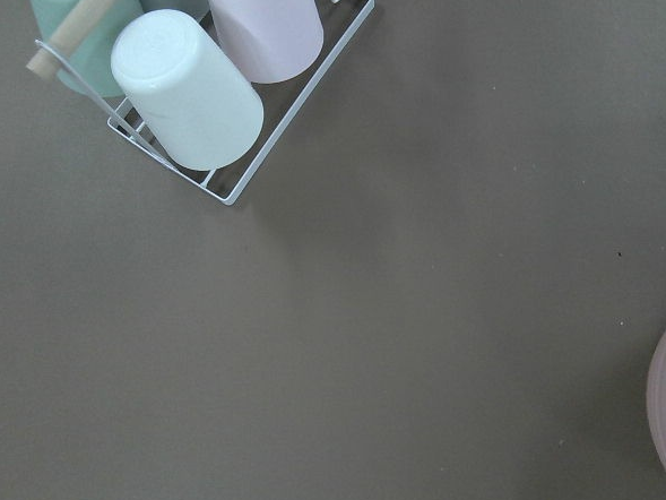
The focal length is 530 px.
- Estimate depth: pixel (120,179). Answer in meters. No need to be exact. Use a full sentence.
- The depth of pixel (120,179) is 0.46 m.
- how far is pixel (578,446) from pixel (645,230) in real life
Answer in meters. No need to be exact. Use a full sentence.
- As the crow flies, pixel (645,230) to pixel (578,446) is 0.18 m.
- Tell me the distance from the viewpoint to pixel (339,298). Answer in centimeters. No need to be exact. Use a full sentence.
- In camera coordinates, pixel (339,298) has a depth of 42 cm.
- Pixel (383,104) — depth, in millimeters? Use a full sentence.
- Pixel (383,104) has a depth from the camera of 452 mm.
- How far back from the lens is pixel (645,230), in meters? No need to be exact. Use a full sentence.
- Along the camera's viewing axis, pixel (645,230) is 0.41 m out.
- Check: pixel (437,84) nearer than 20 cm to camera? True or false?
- false
